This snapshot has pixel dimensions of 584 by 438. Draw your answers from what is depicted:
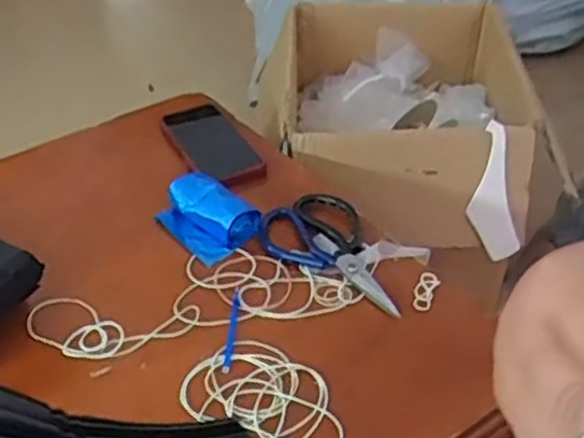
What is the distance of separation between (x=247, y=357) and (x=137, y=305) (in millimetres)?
129

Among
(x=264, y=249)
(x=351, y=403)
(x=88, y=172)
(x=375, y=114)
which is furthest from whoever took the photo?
(x=375, y=114)

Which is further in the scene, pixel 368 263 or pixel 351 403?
pixel 368 263

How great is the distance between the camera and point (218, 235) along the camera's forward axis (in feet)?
2.514

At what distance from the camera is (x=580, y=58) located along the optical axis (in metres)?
1.968

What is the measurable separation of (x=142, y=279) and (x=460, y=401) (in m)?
0.327

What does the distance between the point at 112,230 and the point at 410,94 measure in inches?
26.04

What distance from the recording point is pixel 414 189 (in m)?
0.952

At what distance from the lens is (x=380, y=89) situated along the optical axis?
126.4 cm

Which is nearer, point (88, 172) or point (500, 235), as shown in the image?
point (88, 172)

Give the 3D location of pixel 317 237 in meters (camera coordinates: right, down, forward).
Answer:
(0.027, 0.019, 0.766)

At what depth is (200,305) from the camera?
27.83 inches

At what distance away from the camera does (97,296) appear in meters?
0.719

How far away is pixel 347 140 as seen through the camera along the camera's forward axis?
904 millimetres

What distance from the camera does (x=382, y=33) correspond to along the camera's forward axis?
4.020 ft

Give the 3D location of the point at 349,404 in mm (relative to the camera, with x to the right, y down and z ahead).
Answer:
(47, 152, 605)

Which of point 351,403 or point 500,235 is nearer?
point 351,403

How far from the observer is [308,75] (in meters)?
1.375

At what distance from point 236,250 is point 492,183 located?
0.360 metres

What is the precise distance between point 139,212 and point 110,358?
19.7 cm

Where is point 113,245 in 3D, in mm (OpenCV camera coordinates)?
(-184, 28, 768)

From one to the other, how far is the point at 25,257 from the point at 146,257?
134mm

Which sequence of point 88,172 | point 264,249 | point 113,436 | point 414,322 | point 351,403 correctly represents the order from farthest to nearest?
point 88,172
point 264,249
point 414,322
point 351,403
point 113,436
